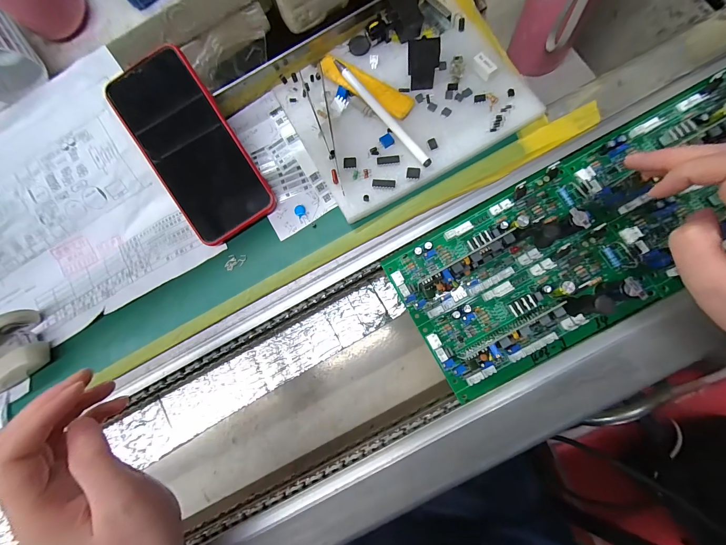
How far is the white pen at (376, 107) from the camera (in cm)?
26.7
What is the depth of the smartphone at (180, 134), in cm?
27.1
